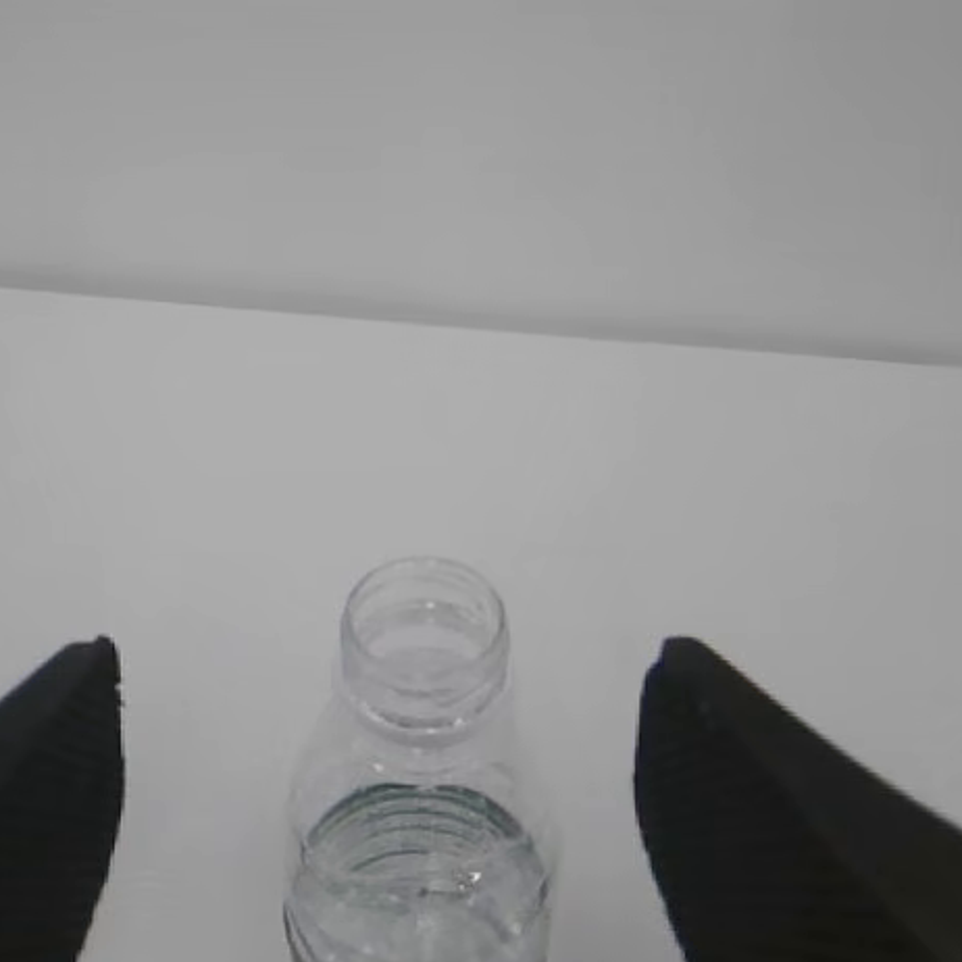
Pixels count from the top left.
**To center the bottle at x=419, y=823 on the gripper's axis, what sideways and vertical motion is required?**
Move 0.9 cm right and 7.2 cm down.

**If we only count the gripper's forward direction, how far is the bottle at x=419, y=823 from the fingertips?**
5.1 cm in the pointing direction.

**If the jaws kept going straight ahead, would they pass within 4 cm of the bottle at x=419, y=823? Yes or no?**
No.

